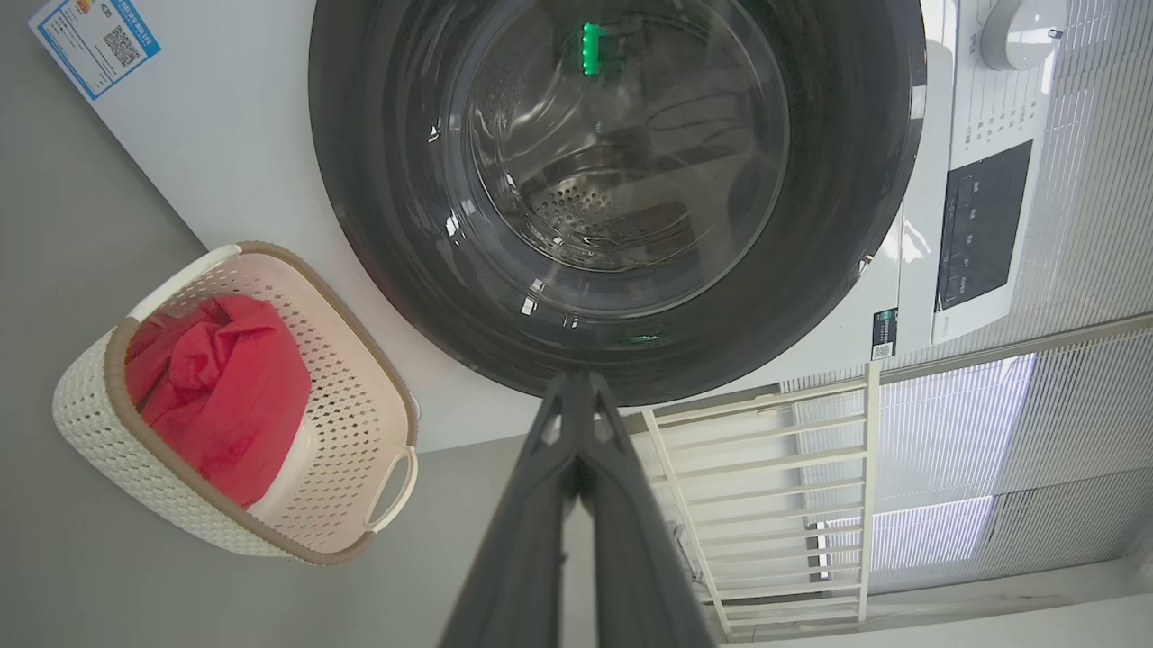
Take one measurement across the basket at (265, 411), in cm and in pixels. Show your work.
Actual size: about 25.7 cm
Opposite edges: (158, 512), (359, 324)
Apparent size = sqrt((359 - 158)^2 + (512 - 324)^2) = 275 px
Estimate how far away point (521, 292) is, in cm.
50.3
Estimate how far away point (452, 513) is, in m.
0.865
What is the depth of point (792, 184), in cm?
39.4
